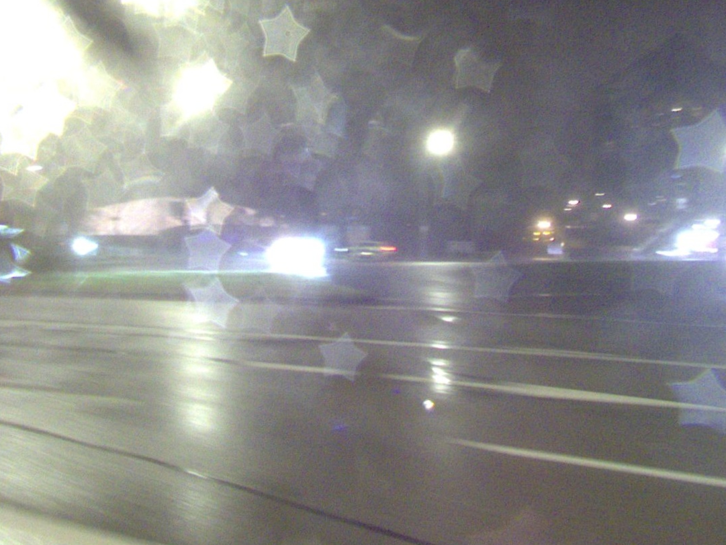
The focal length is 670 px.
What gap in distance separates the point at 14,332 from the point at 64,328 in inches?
31.0

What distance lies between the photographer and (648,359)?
8.31 m

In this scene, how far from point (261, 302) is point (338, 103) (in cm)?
468

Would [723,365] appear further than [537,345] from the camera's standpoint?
No

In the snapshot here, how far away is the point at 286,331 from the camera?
33.3ft

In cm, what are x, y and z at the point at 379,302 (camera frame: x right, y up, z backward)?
(31, -59, -1421)

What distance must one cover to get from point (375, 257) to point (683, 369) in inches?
1976

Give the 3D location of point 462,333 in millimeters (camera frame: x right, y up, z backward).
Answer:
(1399, -861, -10200)

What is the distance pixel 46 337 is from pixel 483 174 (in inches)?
2259

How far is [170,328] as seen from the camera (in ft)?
33.7

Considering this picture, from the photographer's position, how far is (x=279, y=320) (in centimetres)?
1120

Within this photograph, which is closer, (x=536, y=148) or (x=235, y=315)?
(x=235, y=315)

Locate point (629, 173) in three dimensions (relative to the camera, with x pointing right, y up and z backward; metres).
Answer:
(24.63, 9.22, -67.53)

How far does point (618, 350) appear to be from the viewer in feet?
29.5

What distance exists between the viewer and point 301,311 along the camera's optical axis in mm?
12520

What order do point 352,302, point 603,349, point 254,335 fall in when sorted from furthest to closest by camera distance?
point 352,302 → point 254,335 → point 603,349

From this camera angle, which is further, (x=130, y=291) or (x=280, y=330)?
(x=130, y=291)

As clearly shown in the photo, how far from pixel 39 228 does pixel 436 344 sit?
3871 cm

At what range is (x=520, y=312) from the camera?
1305 cm

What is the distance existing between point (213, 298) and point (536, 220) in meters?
56.7

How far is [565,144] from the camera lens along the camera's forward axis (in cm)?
6593

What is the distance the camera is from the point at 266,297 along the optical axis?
14.1m

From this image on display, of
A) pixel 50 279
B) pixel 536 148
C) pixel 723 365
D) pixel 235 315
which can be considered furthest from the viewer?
pixel 536 148
